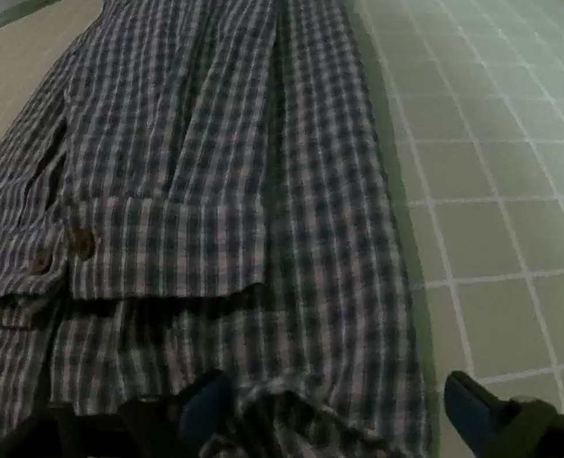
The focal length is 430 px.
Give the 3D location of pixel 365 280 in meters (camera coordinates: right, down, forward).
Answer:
(0.033, 0.020, 0.167)

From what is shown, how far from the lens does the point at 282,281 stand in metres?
0.175

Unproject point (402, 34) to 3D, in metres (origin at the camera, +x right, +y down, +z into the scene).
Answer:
(0.089, -0.156, 0.306)

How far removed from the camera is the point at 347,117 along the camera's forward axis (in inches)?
9.05

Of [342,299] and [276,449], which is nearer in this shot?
[276,449]

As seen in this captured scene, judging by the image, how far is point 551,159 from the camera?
0.211 meters

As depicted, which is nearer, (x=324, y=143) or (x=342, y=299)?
(x=342, y=299)

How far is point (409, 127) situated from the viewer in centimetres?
23.3

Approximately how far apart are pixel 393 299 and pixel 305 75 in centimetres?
16.5

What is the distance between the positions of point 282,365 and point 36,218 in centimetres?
15.8

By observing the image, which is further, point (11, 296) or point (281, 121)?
point (281, 121)

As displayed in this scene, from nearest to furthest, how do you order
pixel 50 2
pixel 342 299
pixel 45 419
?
pixel 45 419
pixel 342 299
pixel 50 2

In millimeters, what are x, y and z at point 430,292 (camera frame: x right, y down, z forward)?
(61, 26, 170)

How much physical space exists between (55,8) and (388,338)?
0.648 m

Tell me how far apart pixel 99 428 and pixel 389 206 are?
151 millimetres

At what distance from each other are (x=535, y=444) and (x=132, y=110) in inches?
9.78

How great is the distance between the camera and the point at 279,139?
0.229 m

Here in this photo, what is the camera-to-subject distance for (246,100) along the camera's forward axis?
0.784ft

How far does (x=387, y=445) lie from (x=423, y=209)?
112 millimetres

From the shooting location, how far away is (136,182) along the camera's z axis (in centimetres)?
20.1

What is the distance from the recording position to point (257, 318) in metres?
0.165

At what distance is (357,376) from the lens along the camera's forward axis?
0.473ft

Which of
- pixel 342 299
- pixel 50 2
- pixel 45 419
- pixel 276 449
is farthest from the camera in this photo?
pixel 50 2
